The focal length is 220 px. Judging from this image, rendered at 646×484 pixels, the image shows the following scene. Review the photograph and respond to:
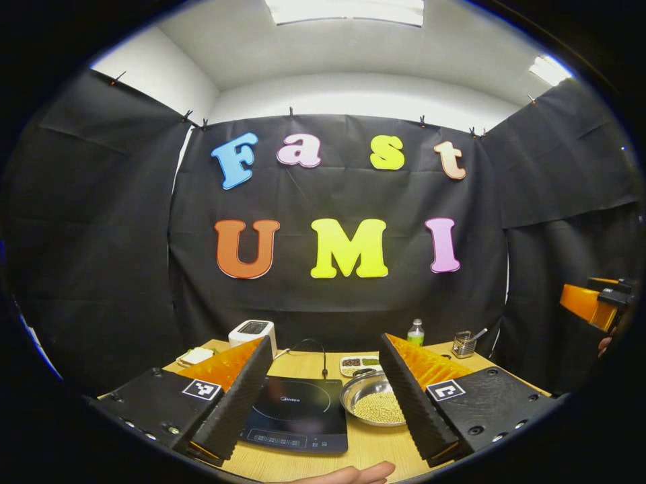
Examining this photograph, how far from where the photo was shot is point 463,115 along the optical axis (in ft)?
3.525

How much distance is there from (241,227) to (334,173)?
52.2 cm

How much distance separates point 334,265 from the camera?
0.931 meters

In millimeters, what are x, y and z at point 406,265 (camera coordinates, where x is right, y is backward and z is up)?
(378, -915, -119)

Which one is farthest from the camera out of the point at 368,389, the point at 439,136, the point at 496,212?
the point at 439,136

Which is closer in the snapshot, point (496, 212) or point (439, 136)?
point (496, 212)

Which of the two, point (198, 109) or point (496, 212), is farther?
point (198, 109)

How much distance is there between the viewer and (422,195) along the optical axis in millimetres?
949

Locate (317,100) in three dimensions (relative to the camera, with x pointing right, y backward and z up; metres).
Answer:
(-0.048, -1.103, 1.038)

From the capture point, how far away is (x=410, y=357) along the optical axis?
0.338ft

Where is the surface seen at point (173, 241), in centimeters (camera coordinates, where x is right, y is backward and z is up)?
(-73.3, -87.2, 0.5)

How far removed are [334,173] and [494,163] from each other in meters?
0.984

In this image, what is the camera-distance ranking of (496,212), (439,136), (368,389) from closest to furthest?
1. (368,389)
2. (496,212)
3. (439,136)

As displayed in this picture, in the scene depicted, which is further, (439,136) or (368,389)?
(439,136)

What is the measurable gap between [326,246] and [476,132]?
1.418 meters

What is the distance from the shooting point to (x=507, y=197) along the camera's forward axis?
819mm

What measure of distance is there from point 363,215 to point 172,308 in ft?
3.450

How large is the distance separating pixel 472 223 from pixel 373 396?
98.0 centimetres

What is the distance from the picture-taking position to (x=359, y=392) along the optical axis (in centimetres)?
38.5

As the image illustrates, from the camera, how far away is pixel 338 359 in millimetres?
693

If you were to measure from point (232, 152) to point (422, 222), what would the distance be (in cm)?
105.0

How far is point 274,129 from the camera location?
1.013m

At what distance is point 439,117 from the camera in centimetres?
106.8
